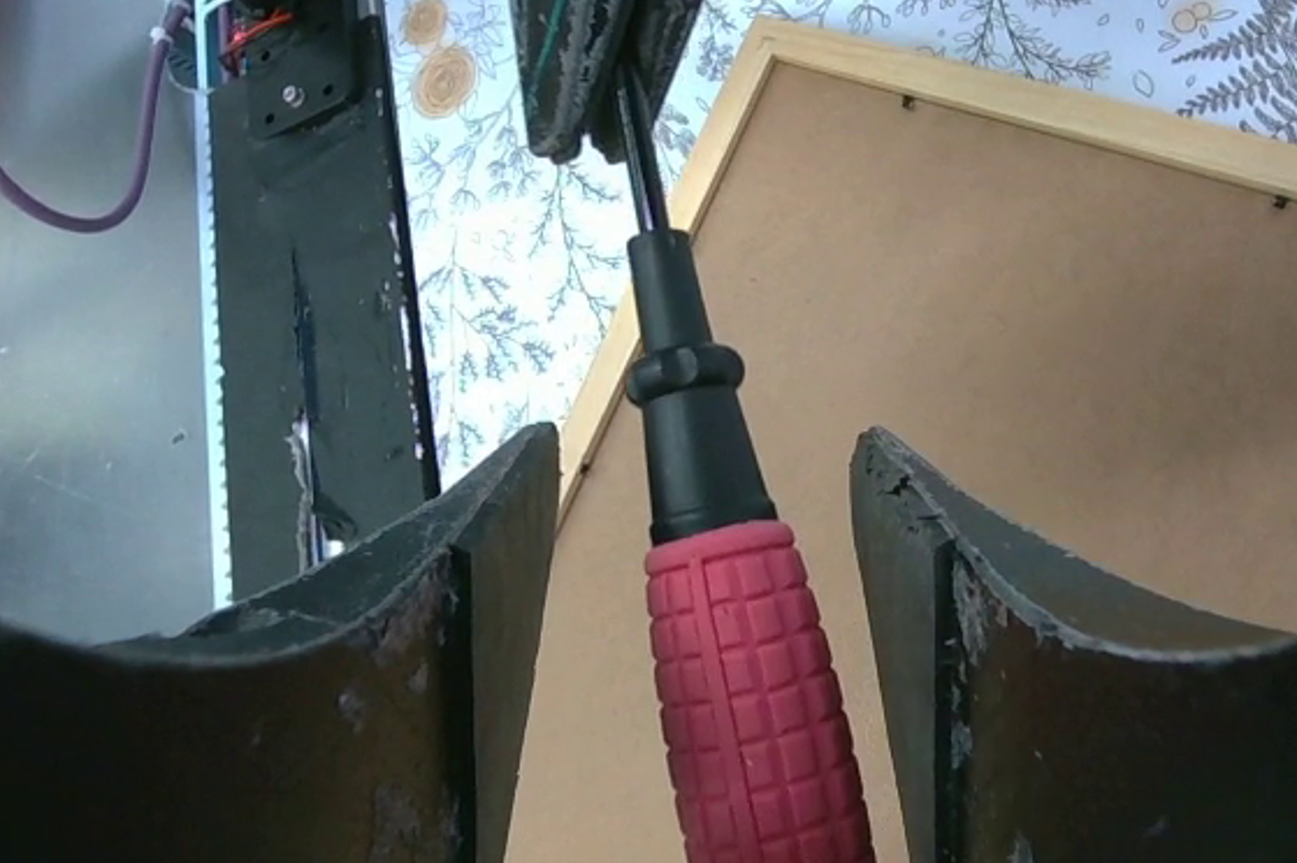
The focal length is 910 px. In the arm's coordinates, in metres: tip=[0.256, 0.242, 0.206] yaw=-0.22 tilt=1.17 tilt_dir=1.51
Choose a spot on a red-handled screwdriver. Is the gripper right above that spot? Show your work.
Red-handled screwdriver: at (762, 766)
Going straight down, the gripper lands at: (702, 449)
Gap right in the picture ≈ 0.021 m
Gap up in the picture ≈ -0.042 m
Picture right, in the arm's axes = (cos(yaw), sin(yaw)) = (cos(-0.22), sin(-0.22)) = (0.976, -0.218)
Picture up, in the arm's axes = (-sin(yaw), cos(yaw)) = (0.218, 0.976)
Move = gap right · picture right + gap up · picture up = 0.021 · (0.976, -0.218) + (-0.042) · (0.218, 0.976) = (0.011, -0.046) m
Target = tip + move = (0.256, 0.242) + (0.011, -0.046) = (0.267, 0.196) m
Distance to move = √(0.011² + (-0.046)²) = 0.047 m
Lined up (within 0.02 m)? 0.047 ≥ 0.02, so no
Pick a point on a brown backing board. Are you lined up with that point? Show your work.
Brown backing board: at (1196, 379)
Going straight down, the gripper lands at: (702, 449)
Gap right in the picture ≈ 0.104 m
Gap up in the picture ≈ 0.041 m
Picture right, in the arm's axes = (cos(yaw), sin(yaw)) = (cos(-0.22), sin(-0.22)) = (0.976, -0.218)
Picture up, in the arm's axes = (-sin(yaw), cos(yaw)) = (0.218, 0.976)
Move = gap right · picture right + gap up · picture up = 0.104 · (0.976, -0.218) + 0.041 · (0.218, 0.976) = (0.110, 0.017) m
Target = tip + move = (0.256, 0.242) + (0.110, 0.017) = (0.366, 0.259) m
Distance to move = √(0.110² + 0.017²) = 0.111 m
Lined up (within 0.02 m)? 0.111 ≥ 0.02, so no
